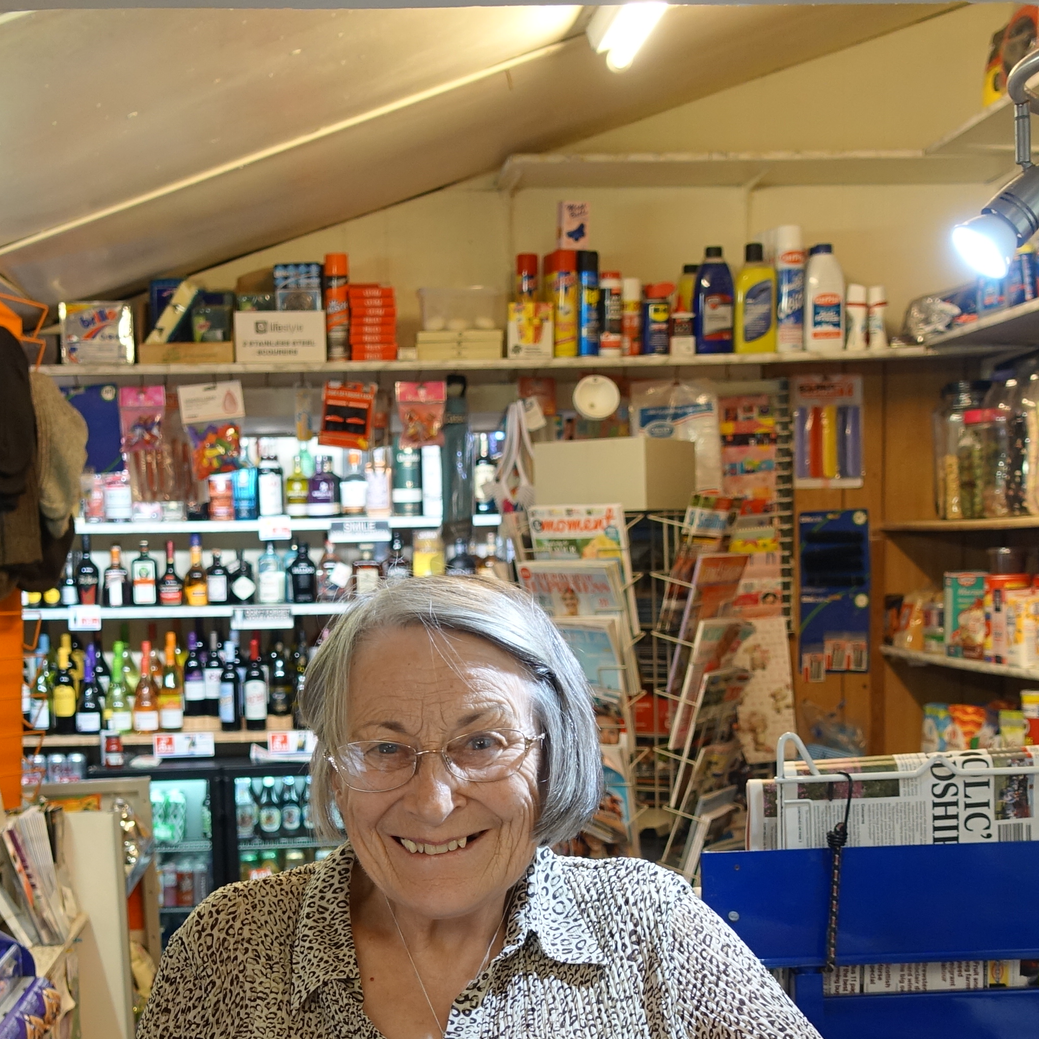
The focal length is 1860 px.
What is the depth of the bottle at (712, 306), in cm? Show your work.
Edge pixels: (715, 245), (715, 354)
Physical size ≈ 23.2 cm
Size in pixels = 354 − 245 = 109 px
Distance from the camera = focal length × physical size / size in pixels = 1860 × 23.2 / 109 = 395.9 cm
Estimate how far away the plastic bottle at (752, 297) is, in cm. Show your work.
Edge pixels: (756, 241), (754, 353)
Physical size ≈ 24.1 cm
Size in pixels = √((756 − 754)² + (353 − 241)²) = 112 px
Distance from the camera = focal length × physical size / size in pixels = 1860 × 24.1 / 112 = 400.2 cm
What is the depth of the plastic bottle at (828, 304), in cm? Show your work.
Edge pixels: (827, 243), (824, 352)
Physical size ≈ 23.1 cm
Size in pixels = √((827 − 824)² + (352 − 243)²) = 109 px
Distance from the camera = focal length × physical size / size in pixels = 1860 × 23.1 / 109 = 394.2 cm
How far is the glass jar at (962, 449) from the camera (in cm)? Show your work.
Edge pixels: (960, 379), (965, 518)
Physical size ≈ 28.0 cm
Size in pixels = √((965 − 960)² + (518 − 379)²) = 139 px
Distance from the camera = focal length × physical size / size in pixels = 1860 × 28.0 / 139 = 374.7 cm
